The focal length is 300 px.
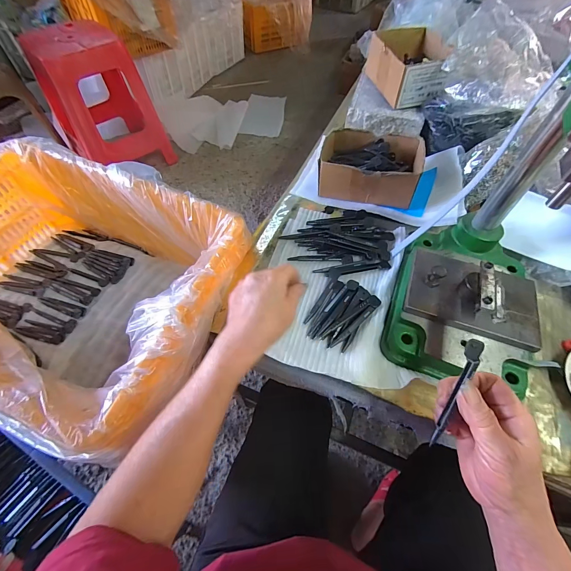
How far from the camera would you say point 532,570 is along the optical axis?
22.2 cm

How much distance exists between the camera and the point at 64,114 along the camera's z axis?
3.414 ft

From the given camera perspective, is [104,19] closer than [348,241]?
No

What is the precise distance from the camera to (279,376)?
0.392m

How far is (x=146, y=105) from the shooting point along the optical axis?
116.0cm

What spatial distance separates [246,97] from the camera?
1625mm

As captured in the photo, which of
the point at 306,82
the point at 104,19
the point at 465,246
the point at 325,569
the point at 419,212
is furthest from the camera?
the point at 306,82

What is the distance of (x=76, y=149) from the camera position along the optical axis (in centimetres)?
120.0

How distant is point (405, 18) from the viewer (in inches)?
31.45

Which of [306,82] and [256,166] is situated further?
[306,82]

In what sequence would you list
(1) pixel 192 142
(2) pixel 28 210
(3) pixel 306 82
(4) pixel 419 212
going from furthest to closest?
(3) pixel 306 82
(1) pixel 192 142
(2) pixel 28 210
(4) pixel 419 212

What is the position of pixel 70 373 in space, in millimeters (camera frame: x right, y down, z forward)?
(-355, 146, 497)

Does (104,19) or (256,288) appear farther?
(104,19)

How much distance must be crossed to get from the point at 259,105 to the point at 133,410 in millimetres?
1642

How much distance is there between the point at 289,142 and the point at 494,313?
136.8 centimetres

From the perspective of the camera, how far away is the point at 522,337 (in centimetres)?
34.2

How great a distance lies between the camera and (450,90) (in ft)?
1.628

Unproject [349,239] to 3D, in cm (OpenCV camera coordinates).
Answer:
(9.7, -6.9, 45.7)

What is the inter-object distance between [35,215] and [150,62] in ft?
3.468

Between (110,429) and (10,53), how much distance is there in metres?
1.841

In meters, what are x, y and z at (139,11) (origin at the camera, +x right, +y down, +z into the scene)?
(-0.524, -0.985, 1.080)

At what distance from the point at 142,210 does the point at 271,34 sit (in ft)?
6.618

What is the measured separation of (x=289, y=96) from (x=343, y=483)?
5.835 ft
